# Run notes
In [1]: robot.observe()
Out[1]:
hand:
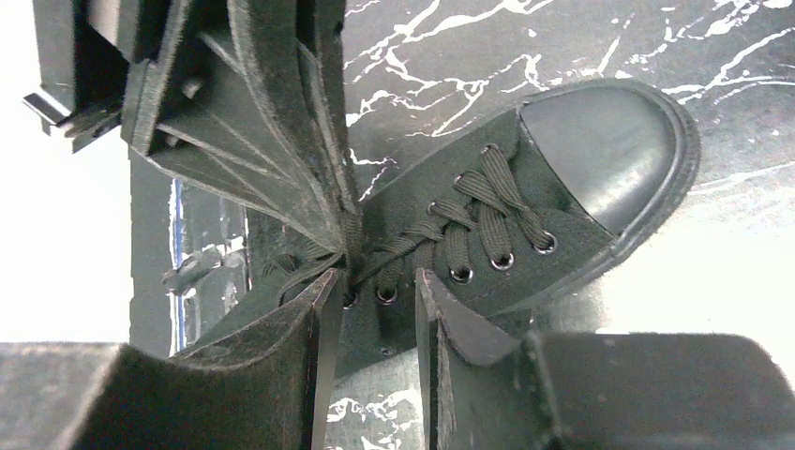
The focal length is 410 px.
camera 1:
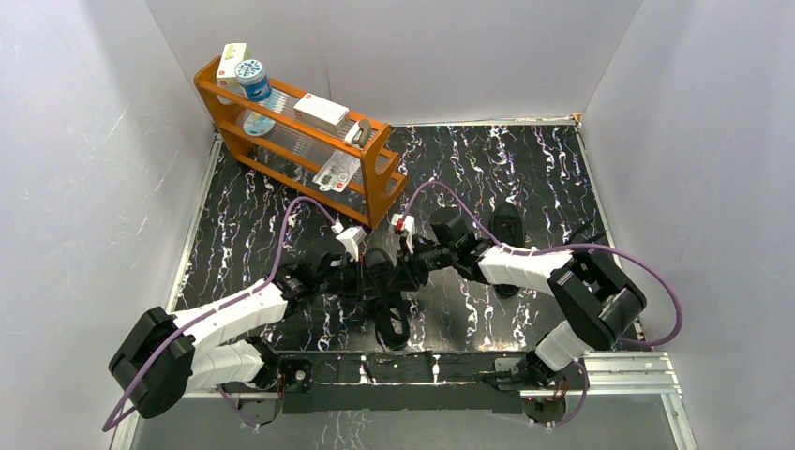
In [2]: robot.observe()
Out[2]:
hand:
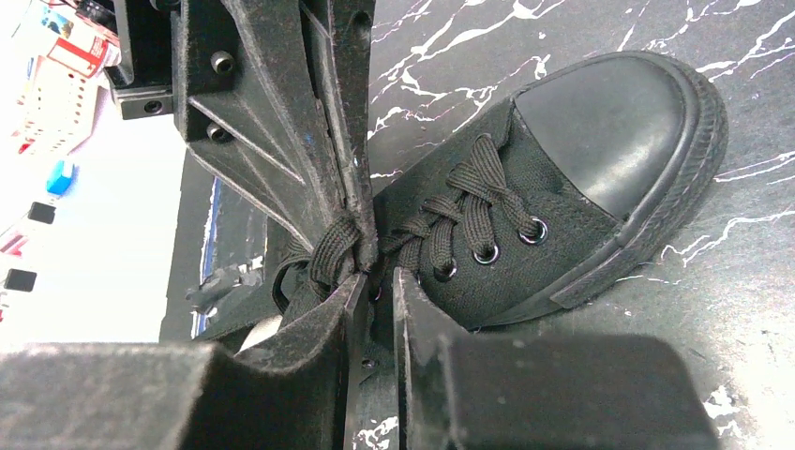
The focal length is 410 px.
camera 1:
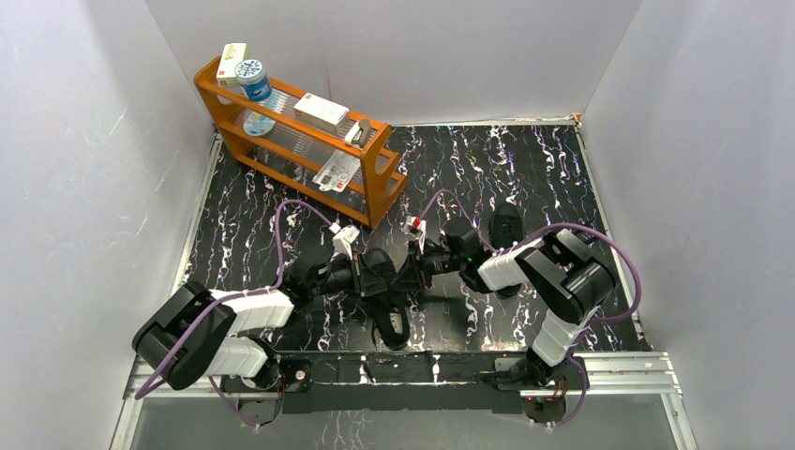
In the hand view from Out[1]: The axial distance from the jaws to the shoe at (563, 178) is 3.2 cm.
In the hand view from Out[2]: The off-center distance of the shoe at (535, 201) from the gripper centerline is 5.3 cm to the right.
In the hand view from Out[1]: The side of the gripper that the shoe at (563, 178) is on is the right.
